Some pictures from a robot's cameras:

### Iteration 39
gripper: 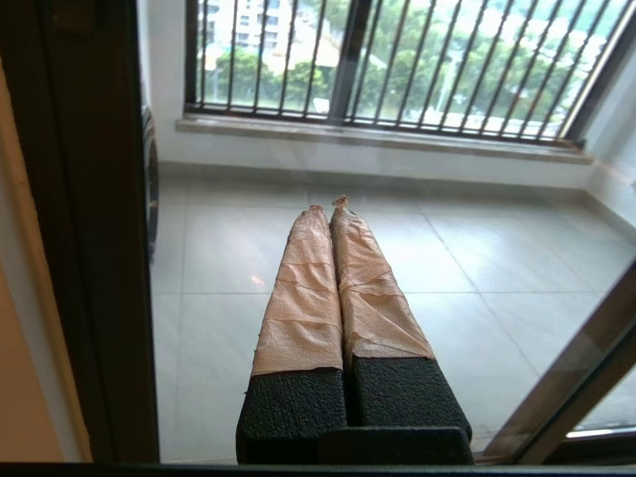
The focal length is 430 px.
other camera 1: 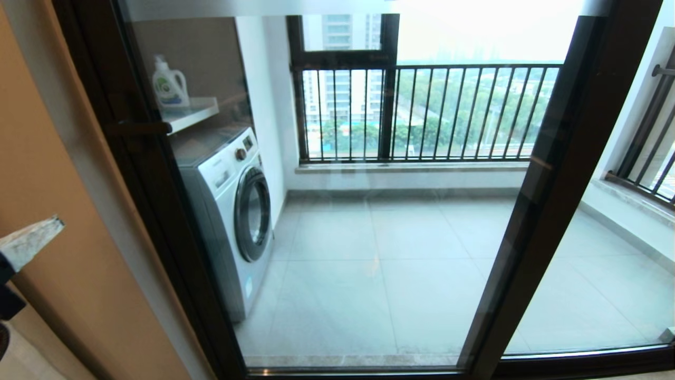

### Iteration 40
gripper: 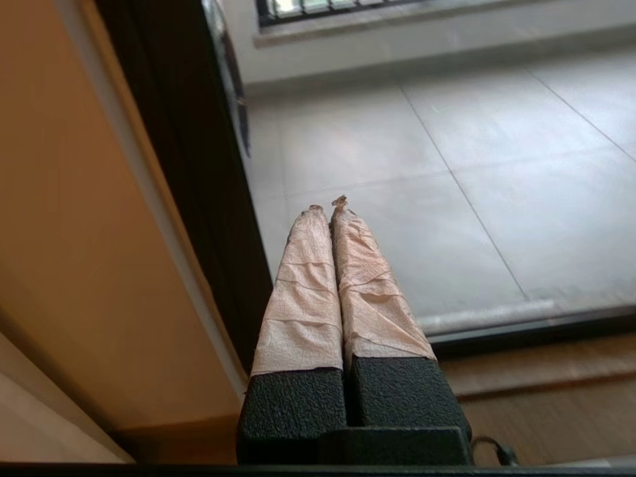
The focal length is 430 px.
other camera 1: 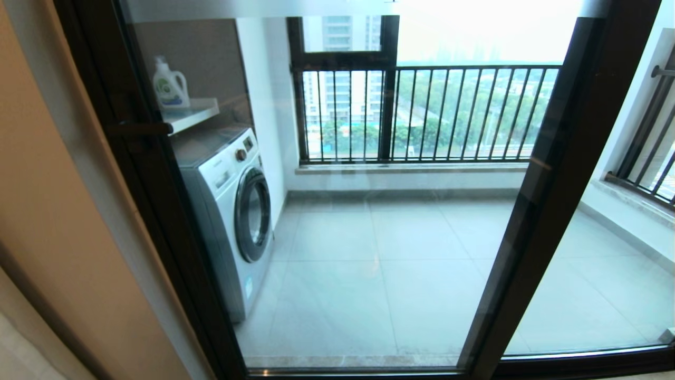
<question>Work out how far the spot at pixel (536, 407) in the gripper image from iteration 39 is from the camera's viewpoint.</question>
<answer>Maybe 908 mm.</answer>
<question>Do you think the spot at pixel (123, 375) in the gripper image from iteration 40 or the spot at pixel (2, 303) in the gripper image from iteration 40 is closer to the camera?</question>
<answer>The spot at pixel (2, 303) in the gripper image from iteration 40 is nearer.</answer>
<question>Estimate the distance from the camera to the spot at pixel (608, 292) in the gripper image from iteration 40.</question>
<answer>Somewhere near 1058 mm.</answer>
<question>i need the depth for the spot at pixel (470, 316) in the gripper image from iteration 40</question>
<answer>Roughly 971 mm from the viewpoint.</answer>
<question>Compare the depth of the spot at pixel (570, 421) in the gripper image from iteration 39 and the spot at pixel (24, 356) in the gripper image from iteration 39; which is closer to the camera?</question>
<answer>The spot at pixel (24, 356) in the gripper image from iteration 39 sits closer.</answer>
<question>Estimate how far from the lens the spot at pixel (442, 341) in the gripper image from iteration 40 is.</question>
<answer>The spot at pixel (442, 341) in the gripper image from iteration 40 sits about 893 mm away.</answer>
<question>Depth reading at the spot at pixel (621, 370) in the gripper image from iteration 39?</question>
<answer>Its depth is about 781 mm.</answer>
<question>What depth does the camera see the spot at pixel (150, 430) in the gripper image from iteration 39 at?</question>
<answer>It's about 498 mm away.</answer>
